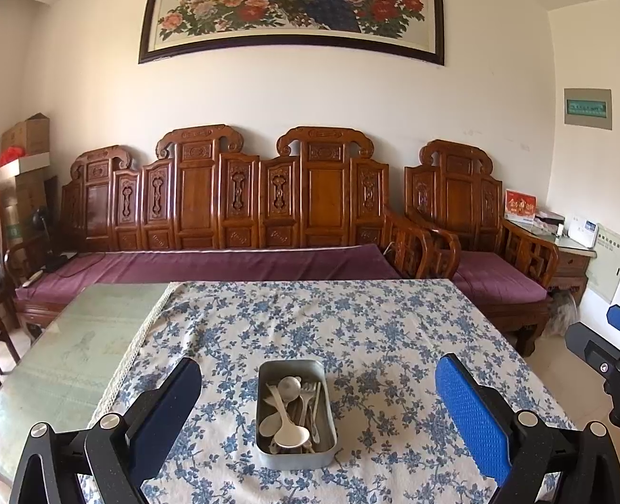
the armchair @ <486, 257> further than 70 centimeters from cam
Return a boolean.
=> True
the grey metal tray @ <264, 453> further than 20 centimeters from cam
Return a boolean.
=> True
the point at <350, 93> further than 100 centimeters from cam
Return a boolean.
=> True
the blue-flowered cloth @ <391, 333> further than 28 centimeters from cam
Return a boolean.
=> True
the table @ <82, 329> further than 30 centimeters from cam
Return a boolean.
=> True
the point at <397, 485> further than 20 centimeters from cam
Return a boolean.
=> True
